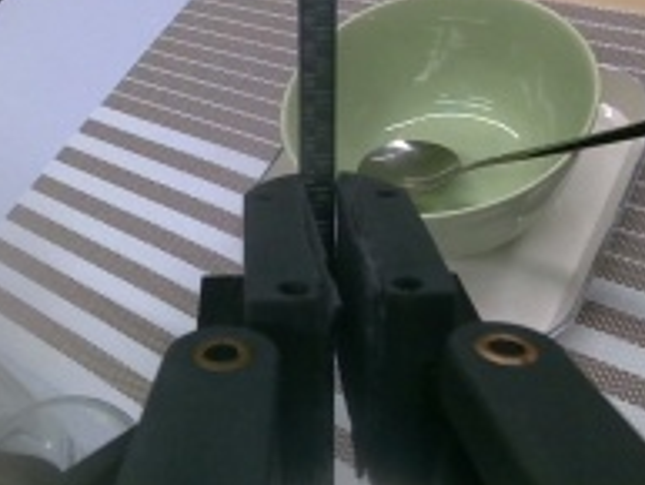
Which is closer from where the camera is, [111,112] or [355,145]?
[355,145]

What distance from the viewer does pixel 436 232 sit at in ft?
0.86

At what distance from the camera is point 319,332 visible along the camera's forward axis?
0.08 metres

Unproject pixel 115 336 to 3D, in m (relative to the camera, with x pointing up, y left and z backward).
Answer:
(-0.044, 0.098, -0.337)

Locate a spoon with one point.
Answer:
(553, 145)

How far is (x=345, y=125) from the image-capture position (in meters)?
0.33

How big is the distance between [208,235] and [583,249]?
170mm

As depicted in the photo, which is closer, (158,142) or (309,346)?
(309,346)

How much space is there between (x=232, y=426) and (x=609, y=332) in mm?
256

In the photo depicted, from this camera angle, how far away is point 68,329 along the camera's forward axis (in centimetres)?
34.5

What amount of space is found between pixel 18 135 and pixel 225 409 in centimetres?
41.9

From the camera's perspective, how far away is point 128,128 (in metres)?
0.41

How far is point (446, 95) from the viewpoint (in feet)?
1.11

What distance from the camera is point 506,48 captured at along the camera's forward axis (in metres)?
0.32

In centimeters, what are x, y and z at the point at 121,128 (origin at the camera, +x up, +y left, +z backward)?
(6.7, 11.8, -41.3)

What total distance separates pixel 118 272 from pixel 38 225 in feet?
0.22

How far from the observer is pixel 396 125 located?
344 millimetres

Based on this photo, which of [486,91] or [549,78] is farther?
[486,91]
